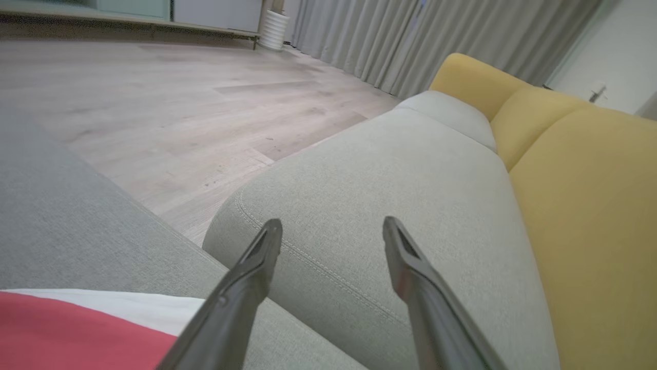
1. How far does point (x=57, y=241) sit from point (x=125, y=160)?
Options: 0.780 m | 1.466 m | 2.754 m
0.780 m
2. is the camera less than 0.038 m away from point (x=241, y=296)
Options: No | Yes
No
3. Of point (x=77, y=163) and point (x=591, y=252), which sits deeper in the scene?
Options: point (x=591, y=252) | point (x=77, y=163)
point (x=591, y=252)
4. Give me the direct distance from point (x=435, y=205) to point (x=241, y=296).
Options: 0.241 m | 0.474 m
0.474 m
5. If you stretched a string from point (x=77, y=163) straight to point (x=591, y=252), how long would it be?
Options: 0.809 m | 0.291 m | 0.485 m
0.809 m
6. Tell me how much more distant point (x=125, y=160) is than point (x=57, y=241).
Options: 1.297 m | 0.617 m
0.617 m
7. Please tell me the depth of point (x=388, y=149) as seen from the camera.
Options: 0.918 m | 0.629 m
0.629 m
